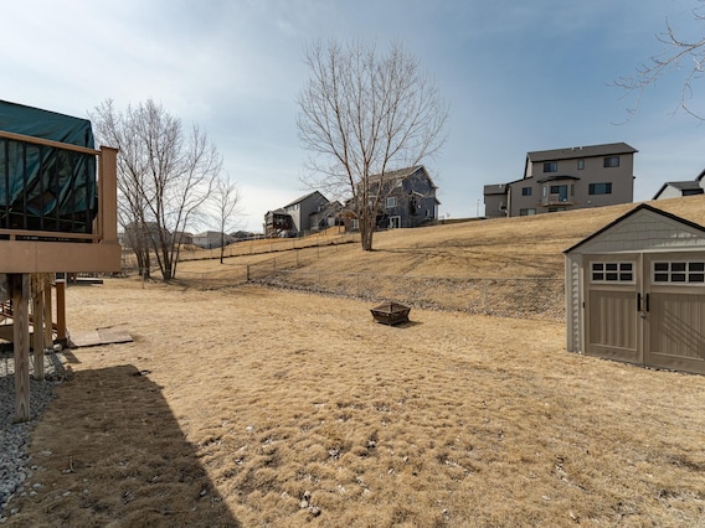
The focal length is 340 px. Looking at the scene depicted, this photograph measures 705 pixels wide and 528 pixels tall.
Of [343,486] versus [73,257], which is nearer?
[343,486]

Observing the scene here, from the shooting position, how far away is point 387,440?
3.83 metres

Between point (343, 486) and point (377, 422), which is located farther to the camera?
point (377, 422)

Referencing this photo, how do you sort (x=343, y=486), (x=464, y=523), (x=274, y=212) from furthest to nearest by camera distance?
(x=274, y=212) → (x=343, y=486) → (x=464, y=523)

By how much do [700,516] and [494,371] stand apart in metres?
3.59

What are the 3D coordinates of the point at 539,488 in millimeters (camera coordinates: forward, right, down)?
(3035, 1674, 2018)

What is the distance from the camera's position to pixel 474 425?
4158 millimetres

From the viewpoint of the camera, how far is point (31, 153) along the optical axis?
4.09 metres

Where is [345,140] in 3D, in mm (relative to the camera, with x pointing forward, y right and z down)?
(24964, -482, -9023)

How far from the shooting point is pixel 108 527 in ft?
8.54

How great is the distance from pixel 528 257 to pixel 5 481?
703 inches

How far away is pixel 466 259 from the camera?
59.8ft

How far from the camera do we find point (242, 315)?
12.1 meters

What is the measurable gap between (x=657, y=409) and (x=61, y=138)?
28.8 feet

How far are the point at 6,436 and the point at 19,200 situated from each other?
2.68 metres

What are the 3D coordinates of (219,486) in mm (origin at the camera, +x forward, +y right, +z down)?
(3111, -1209, 2024)

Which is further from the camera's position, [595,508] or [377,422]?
[377,422]

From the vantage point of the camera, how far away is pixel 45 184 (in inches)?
165

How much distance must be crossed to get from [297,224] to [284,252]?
2915 cm

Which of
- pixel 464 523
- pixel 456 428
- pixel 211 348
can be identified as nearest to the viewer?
pixel 464 523

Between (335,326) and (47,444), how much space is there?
7231mm

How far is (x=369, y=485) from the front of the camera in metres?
3.12

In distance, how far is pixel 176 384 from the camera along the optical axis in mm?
5619
